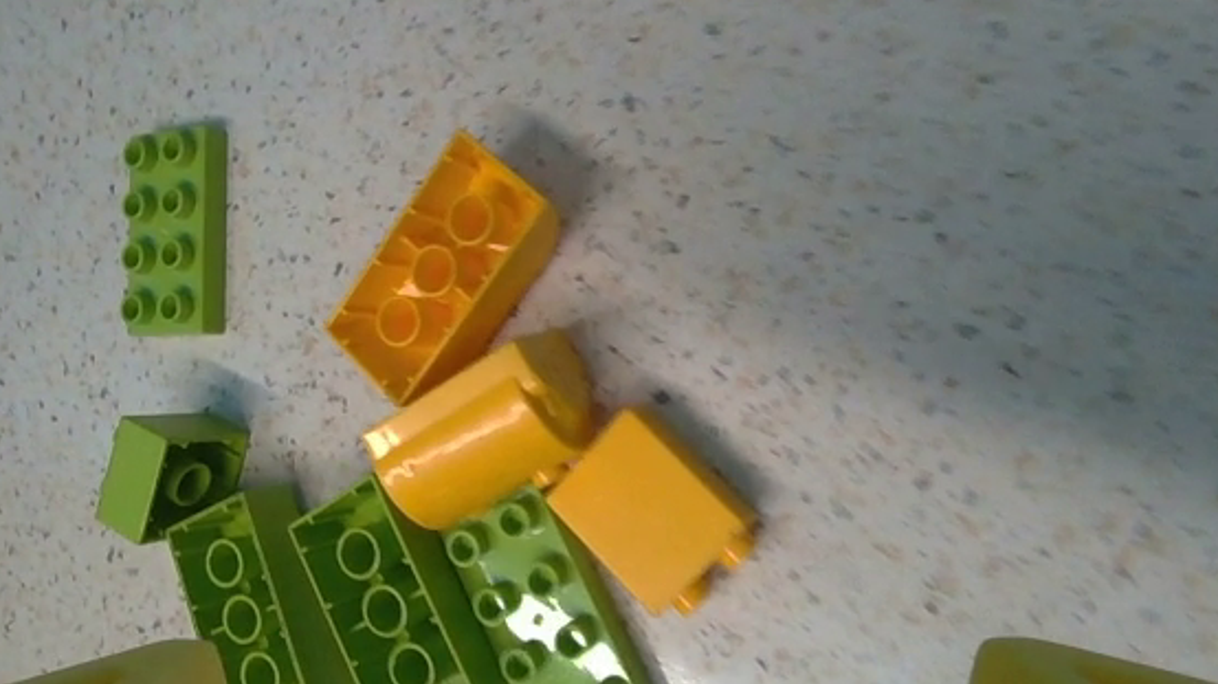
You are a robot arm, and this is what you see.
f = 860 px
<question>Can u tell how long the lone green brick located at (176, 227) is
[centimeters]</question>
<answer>6.3cm</answer>
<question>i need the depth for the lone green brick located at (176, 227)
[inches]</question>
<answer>10.3in</answer>
